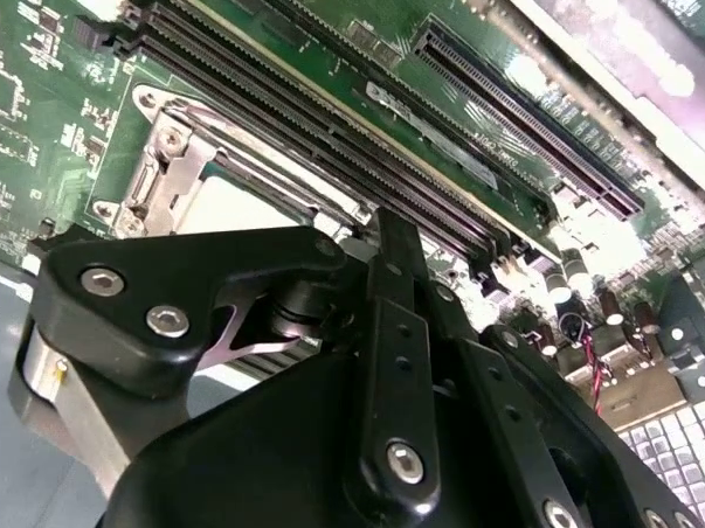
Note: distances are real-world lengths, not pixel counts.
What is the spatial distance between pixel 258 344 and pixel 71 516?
133mm

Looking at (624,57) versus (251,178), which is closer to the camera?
(624,57)

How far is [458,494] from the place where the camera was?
0.070 metres

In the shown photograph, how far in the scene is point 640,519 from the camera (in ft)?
0.242

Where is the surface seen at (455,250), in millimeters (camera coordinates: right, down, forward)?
(38, -5, 173)

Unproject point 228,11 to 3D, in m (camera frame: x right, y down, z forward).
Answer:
(-0.028, -0.057, 0.103)

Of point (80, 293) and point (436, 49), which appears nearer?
point (80, 293)

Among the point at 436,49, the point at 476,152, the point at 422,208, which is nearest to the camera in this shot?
the point at 436,49

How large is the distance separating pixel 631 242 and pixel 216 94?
0.151 m

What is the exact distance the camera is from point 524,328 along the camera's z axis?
193mm

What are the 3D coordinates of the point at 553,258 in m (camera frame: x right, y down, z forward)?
(0.062, -0.002, 0.143)

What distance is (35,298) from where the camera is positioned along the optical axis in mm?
71

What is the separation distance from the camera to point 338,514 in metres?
0.059

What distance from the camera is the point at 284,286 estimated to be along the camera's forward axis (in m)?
0.104

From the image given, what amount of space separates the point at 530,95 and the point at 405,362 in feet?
0.311

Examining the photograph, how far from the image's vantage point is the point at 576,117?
5.46 inches

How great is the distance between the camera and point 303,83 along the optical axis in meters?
0.108

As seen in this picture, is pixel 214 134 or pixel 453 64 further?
pixel 214 134

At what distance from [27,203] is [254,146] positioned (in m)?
0.104

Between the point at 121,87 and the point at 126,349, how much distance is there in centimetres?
11.5

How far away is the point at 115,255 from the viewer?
0.079 m

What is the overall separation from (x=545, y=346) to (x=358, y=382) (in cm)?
13.9

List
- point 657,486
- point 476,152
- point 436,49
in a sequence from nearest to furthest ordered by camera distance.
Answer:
point 657,486
point 436,49
point 476,152
